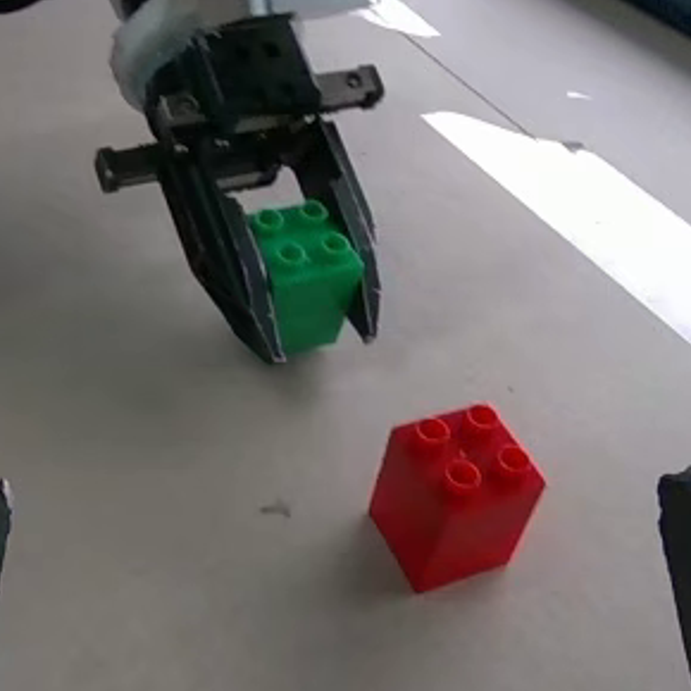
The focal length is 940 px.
> How wide should I open the fingers to get around the green cube at pixel (310, 277) in inches? Tell me briefly.
That'd be about 1.1 inches.
> Determine the distance from the red cube at pixel (458, 494) to the green cube at pixel (310, 277). (in inches) Tell me briefly.
That's roughly 3.3 inches.
> Say the depth of the red cube at pixel (458, 494). (in inches) Tell me briefly.
8.5 inches or so.
> The green cube at pixel (310, 277) — real length in inches? Tell me briefly.
About 1.7 inches.
